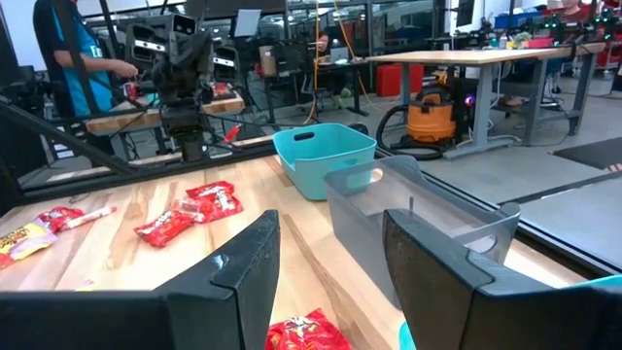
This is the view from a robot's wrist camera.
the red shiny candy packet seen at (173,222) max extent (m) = 0.070
